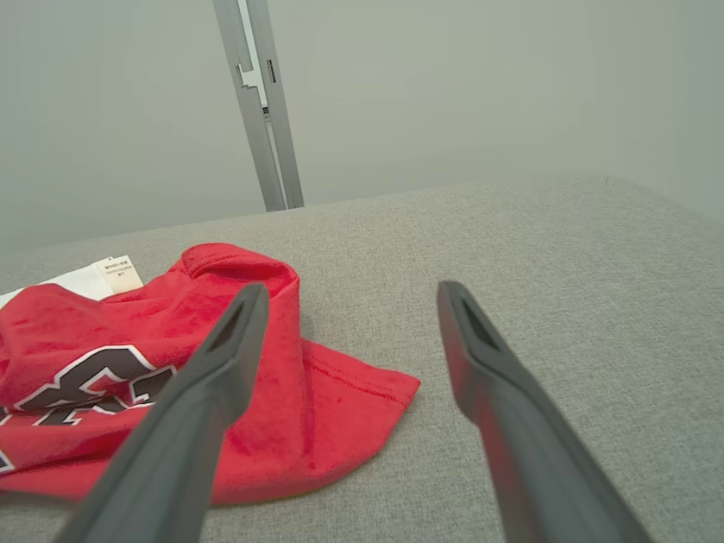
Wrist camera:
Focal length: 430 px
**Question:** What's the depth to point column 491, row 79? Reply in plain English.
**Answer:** Point column 491, row 79 appears at a camera distance of 732 millimetres.

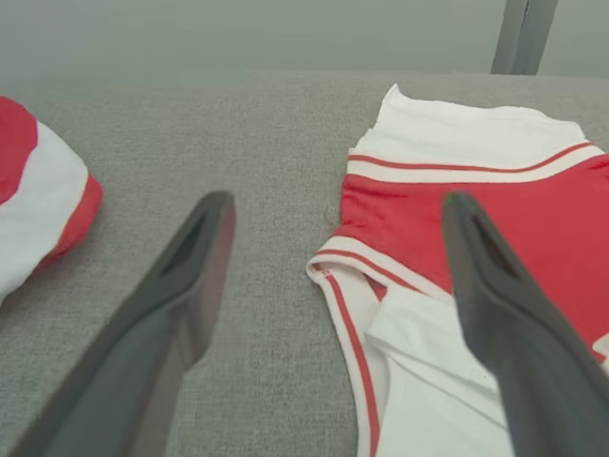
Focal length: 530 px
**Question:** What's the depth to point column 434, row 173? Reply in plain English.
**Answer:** Point column 434, row 173 appears at a camera distance of 295 millimetres.

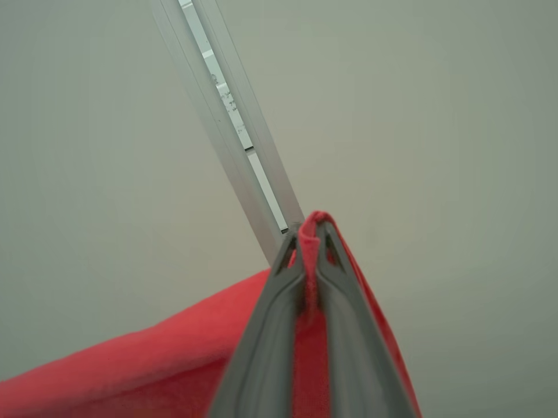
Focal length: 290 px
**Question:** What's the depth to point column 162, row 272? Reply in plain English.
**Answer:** Point column 162, row 272 appears at a camera distance of 502 millimetres.

